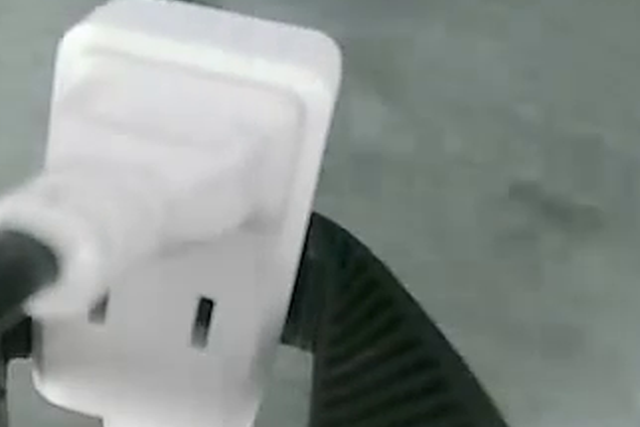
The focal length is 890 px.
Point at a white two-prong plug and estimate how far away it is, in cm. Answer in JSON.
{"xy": [132, 191], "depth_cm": 9.9}
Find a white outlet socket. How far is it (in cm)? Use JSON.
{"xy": [187, 221], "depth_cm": 10.5}
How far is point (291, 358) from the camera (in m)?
0.208
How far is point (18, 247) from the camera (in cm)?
8.3
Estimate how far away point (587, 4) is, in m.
0.183
